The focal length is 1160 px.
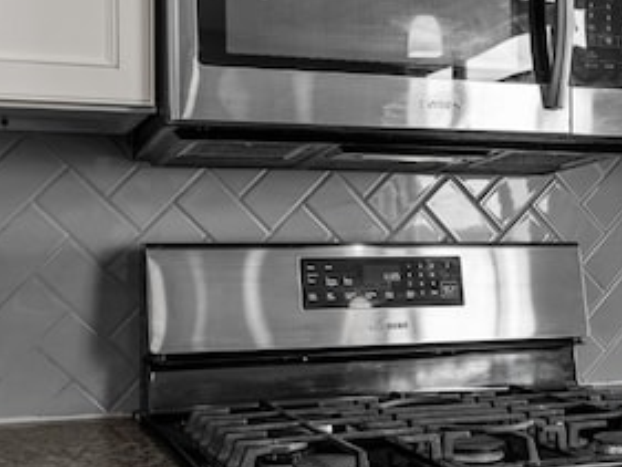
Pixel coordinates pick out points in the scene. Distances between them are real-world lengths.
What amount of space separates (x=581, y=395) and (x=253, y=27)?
0.85 meters

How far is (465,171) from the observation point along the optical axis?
7.13ft

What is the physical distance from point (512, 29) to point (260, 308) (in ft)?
2.04

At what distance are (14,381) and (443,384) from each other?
2.39 ft

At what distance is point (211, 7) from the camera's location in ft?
5.53

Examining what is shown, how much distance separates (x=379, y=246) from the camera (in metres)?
2.07

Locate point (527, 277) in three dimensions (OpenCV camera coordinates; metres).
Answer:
(0.40, 0.08, 2.14)

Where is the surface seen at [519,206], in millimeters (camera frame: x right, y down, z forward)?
(399, -51, 2208)

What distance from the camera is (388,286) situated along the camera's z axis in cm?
205

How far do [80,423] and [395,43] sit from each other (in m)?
0.80

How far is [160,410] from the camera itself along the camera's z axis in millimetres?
1934

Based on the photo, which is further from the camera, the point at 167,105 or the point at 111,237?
the point at 111,237

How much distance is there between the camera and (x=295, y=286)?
2001mm

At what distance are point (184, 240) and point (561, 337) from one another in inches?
28.2

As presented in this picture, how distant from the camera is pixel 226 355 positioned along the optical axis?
77.2 inches

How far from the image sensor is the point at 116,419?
1970mm

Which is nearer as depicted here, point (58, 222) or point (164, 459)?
point (164, 459)

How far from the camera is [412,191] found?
84.5 inches

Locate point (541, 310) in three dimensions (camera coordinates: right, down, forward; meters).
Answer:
(0.43, 0.14, 2.14)

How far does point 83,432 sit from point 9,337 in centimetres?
21

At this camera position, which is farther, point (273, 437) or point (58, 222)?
point (58, 222)
